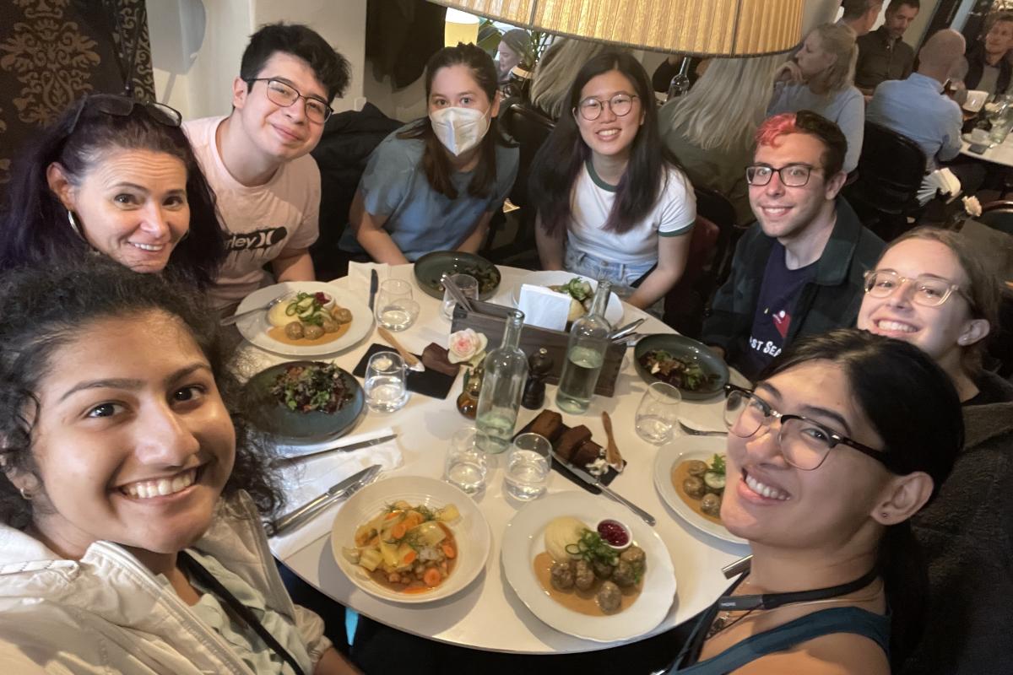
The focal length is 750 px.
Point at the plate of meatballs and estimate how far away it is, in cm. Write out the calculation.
Location: (588, 567)
Opposite edges: (507, 524), (668, 609)
Span in pixels = sqrt((668 - 507)**2 + (609 - 524)**2) = 182 px
Real span ~ 23.0 cm
Depth = focal length * real span / span in pixels = 750 * 23.0 / 182 = 94.8 cm
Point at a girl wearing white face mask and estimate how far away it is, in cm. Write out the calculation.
Location: (437, 169)
Opposite edges: (387, 262), (490, 60)
Span in pixels = sqrt((490 - 387)**2 + (262 - 60)**2) = 227 px
Real span ~ 52.1 cm
Depth = focal length * real span / span in pixels = 750 * 52.1 / 227 = 172.1 cm
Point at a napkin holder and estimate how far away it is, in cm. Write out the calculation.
Location: (533, 342)
Opposite edges: (455, 310), (617, 375)
Span in pixels = sqrt((617 - 455)**2 + (375 - 310)**2) = 175 px
Real span ~ 29.0 cm
Depth = focal length * real span / span in pixels = 750 * 29.0 / 175 = 124.3 cm
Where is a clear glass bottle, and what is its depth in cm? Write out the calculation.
Location: (501, 390)
Opposite edges: (490, 451), (517, 310)
Span in pixels = sqrt((517 - 490)**2 + (451 - 310)**2) = 144 px
Real span ~ 21.2 cm
Depth = focal length * real span / span in pixels = 750 * 21.2 / 144 = 110.4 cm
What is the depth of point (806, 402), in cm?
82.9
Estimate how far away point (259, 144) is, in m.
1.408
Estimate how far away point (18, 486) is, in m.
0.708
